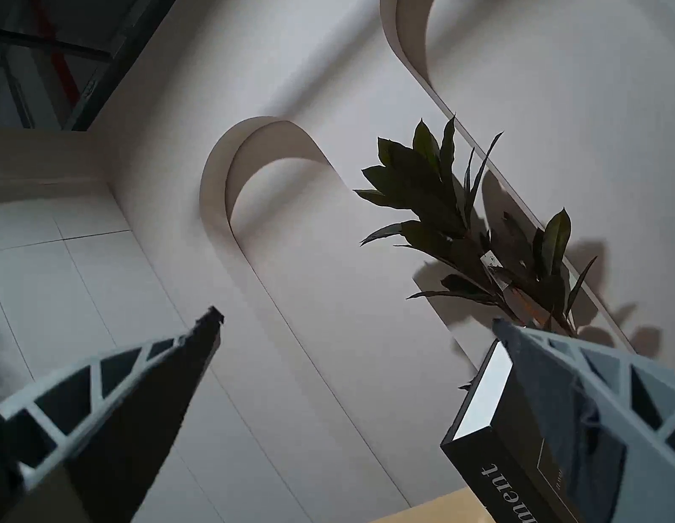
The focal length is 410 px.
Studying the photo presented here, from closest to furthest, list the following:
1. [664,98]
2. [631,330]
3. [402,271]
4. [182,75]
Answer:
[664,98], [631,330], [402,271], [182,75]

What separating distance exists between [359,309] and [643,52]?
1.566m

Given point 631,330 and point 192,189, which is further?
point 192,189

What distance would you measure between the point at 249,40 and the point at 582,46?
4.665 ft

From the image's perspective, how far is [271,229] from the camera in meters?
2.143

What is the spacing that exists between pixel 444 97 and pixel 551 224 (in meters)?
0.710

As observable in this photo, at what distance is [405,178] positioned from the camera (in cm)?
123.6

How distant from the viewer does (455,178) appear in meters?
1.451

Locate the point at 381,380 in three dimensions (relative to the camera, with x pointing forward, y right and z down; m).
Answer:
(1.973, 0.202, 0.568)

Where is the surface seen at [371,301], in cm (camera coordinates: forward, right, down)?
(192.3, 15.3, 19.0)

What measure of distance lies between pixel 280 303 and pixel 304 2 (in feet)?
4.762

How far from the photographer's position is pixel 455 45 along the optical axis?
1549mm

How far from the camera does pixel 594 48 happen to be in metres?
1.304

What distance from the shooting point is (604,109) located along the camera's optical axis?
1.333 m

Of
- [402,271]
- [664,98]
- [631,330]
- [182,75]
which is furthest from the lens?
[182,75]

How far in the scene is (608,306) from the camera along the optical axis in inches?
57.53

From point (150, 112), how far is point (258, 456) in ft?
6.193

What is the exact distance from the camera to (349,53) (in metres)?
1.571

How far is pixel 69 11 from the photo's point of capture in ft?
10.844

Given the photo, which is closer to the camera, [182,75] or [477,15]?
[477,15]

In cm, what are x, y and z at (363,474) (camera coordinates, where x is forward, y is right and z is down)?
(193.0, 11.6, 99.5)

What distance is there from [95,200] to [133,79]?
2.340ft
